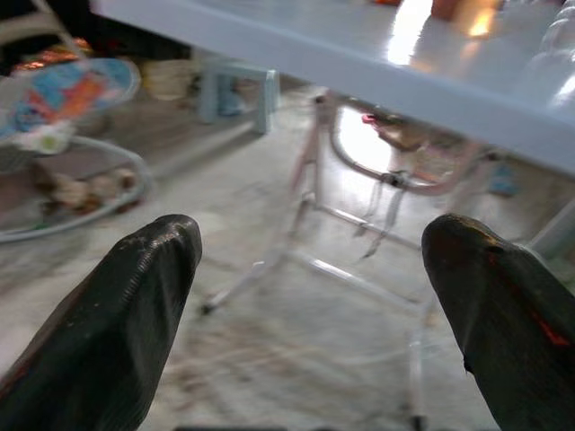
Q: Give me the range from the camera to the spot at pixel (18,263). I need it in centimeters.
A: 95.8
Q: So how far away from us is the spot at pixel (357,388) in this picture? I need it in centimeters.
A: 86.2
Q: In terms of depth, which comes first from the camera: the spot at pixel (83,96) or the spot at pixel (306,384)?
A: spot at pixel (306,384)
